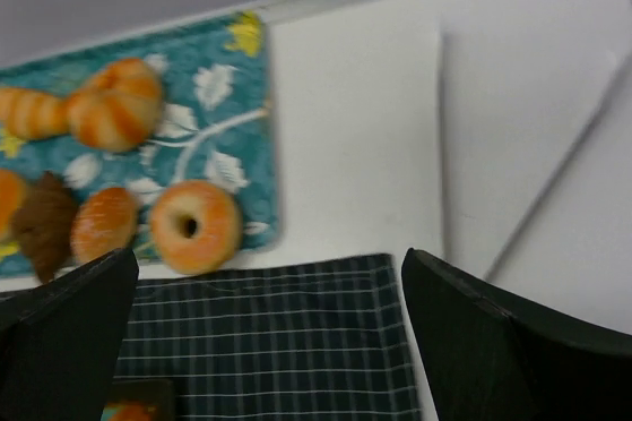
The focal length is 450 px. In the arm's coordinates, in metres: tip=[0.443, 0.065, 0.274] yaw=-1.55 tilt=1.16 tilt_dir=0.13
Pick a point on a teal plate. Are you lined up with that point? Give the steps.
Teal plate: pixel (214, 137)
Spot straight below the gripper: (345, 303)
Gap right in the picture ≈ -0.127 m
Gap up in the picture ≈ 0.172 m
Picture right, in the arm's axes = (cos(yaw), sin(yaw)) = (cos(-1.55), sin(-1.55)) = (0.021, -1.000)
Picture up, in the arm's axes = (-sin(yaw), cos(yaw)) = (1.000, 0.021)
Move = gap right × picture right + gap up × picture up = -0.127 × (0.021, -1.000) + 0.172 × (1.000, 0.021) = (0.169, 0.131) m
Target = tip + move = (0.443, 0.065) + (0.169, 0.131) = (0.612, 0.196) m
Distance to move = √(0.169² + 0.131²) = 0.214 m
Lined up (within 0.02 m)? 0.214 ≥ 0.02, so no
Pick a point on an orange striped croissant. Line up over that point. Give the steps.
Orange striped croissant: pixel (115, 111)
Spot straight below the gripper: (345, 303)
Gap right in the picture ≈ -0.214 m
Gap up in the picture ≈ 0.188 m
Picture right, in the arm's axes = (cos(yaw), sin(yaw)) = (cos(-1.55), sin(-1.55)) = (0.021, -1.000)
Picture up, in the arm's axes = (-sin(yaw), cos(yaw)) = (1.000, 0.021)
Move = gap right × picture right + gap up × picture up = -0.214 × (0.021, -1.000) + 0.188 × (1.000, 0.021) = (0.184, 0.218) m
Target = tip + move = (0.443, 0.065) + (0.184, 0.218) = (0.627, 0.283) m
Distance to move = √(0.184² + 0.218²) = 0.285 m
Lined up already (within 0.02 m)? 0.285 ≥ 0.02, so no
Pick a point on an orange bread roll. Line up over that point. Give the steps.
Orange bread roll: pixel (196, 222)
Spot straight below the gripper: (345, 303)
Gap right in the picture ≈ -0.132 m
Gap up in the picture ≈ 0.075 m
Picture right, in the arm's axes = (cos(yaw), sin(yaw)) = (cos(-1.55), sin(-1.55)) = (0.021, -1.000)
Picture up, in the arm's axes = (-sin(yaw), cos(yaw)) = (1.000, 0.021)
Move = gap right × picture right + gap up × picture up = -0.132 × (0.021, -1.000) + 0.075 × (1.000, 0.021) = (0.072, 0.134) m
Target = tip + move = (0.443, 0.065) + (0.072, 0.134) = (0.515, 0.199) m
Distance to move = √(0.072² + 0.134²) = 0.152 m
Lined up already (within 0.02 m)? 0.152 ≥ 0.02, so no
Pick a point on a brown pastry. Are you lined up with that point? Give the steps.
Brown pastry: pixel (42, 220)
Spot straight below the gripper: (345, 303)
Gap right in the picture ≈ -0.288 m
Gap up in the picture ≈ 0.081 m
Picture right, in the arm's axes = (cos(yaw), sin(yaw)) = (cos(-1.55), sin(-1.55)) = (0.021, -1.000)
Picture up, in the arm's axes = (-sin(yaw), cos(yaw)) = (1.000, 0.021)
Move = gap right × picture right + gap up × picture up = -0.288 × (0.021, -1.000) + 0.081 × (1.000, 0.021) = (0.075, 0.290) m
Target = tip + move = (0.443, 0.065) + (0.075, 0.290) = (0.518, 0.355) m
Distance to move = √(0.075² + 0.290²) = 0.300 m
Lined up (within 0.02 m)? 0.300 ≥ 0.02, so no
